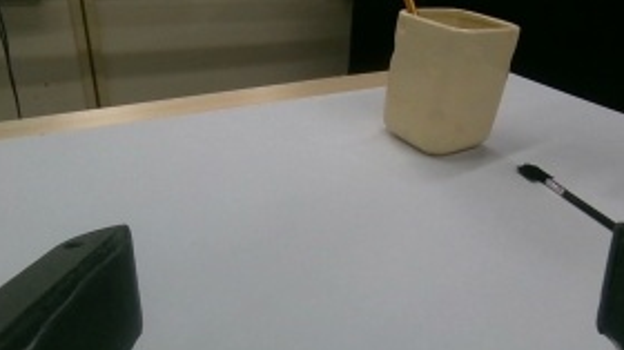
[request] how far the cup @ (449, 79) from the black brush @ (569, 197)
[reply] Looks like 13.5 centimeters.
